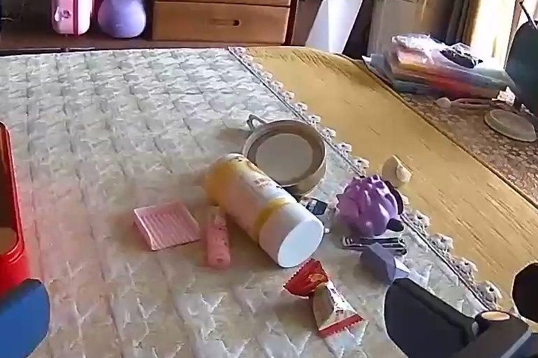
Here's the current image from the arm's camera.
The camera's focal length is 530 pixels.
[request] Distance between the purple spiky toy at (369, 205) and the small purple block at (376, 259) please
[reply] 1.8 inches.
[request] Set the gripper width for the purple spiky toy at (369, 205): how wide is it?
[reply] 1.9 inches.
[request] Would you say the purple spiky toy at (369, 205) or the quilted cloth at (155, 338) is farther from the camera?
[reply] The purple spiky toy.
